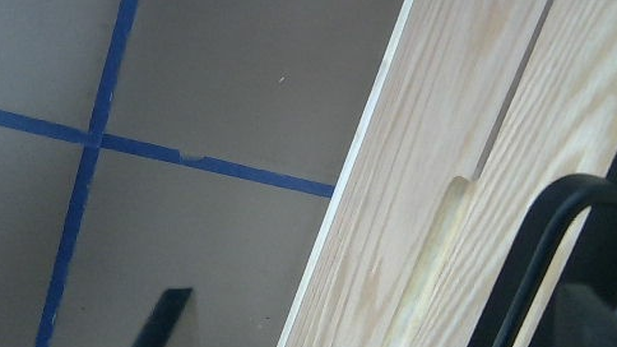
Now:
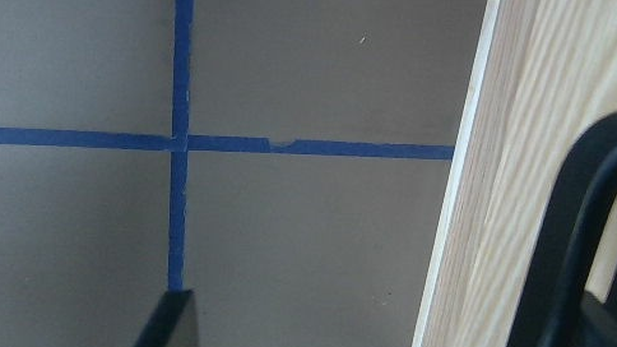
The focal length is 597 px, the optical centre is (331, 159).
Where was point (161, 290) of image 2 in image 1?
[47, 280]
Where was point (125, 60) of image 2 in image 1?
[59, 54]
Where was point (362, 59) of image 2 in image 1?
[276, 96]
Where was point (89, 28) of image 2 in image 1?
[31, 18]
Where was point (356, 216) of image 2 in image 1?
[246, 238]
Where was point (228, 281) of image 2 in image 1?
[114, 280]
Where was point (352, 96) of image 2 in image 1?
[261, 127]
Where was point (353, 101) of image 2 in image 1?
[262, 132]
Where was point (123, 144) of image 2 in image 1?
[38, 130]
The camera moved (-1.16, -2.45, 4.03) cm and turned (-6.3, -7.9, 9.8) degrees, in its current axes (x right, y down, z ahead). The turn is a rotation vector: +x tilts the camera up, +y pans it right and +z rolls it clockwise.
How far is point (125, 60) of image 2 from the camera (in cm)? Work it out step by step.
Same point in image 1: (59, 54)
Lens distortion: small
With the camera's turn undone = (59, 54) rotated by (6.3, 7.9, -9.8) degrees = (130, 32)
Disparity in y = 32 − 60 = -28 px
Pixels from centre = 32 − 159 = -127 px
Depth = (focal length × move down − pixels from centre × move ahead) / disparity = (597 × (-2.45) − (-127) × 4.03) / (-28) = (-1462.65 − (-511.81)) / (-28) = -950.84 / (-28) = 34.0 cm
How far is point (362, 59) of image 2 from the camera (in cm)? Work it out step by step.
Same point in image 1: (276, 96)
Lens distortion: small
With the camera's turn undone = (276, 96) rotated by (6.3, 7.9, -9.8) degrees = (342, 33)
Disparity in y = 33 − 59 = -26 px
Pixels from centre = 33 − 159 = -126 px
Depth = (focal length × move down − pixels from centre × move ahead) / disparity = (597 × (-2.45) − (-126) × 4.03) / (-26) = (-1462.65 − (-507.78)) / (-26) = -954.87 / (-26) = 36.7 cm
